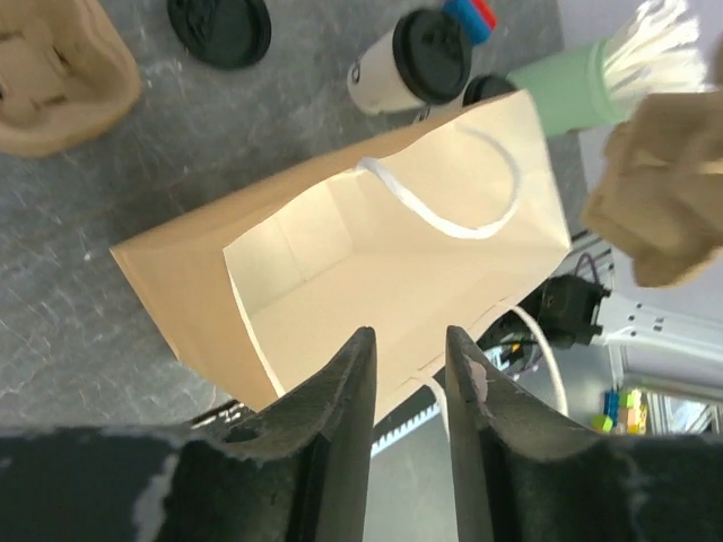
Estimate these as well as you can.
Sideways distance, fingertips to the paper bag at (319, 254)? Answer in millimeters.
Left by 97 millimeters.

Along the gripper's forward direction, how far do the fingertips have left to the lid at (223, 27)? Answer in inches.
14.5 inches.

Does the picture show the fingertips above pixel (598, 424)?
Yes.

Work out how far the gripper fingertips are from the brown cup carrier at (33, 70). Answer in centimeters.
35.4 centimeters.

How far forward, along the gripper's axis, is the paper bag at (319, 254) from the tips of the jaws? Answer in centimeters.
25.8 centimeters.

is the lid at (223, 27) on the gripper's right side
No.

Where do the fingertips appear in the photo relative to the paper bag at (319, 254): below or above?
Below.

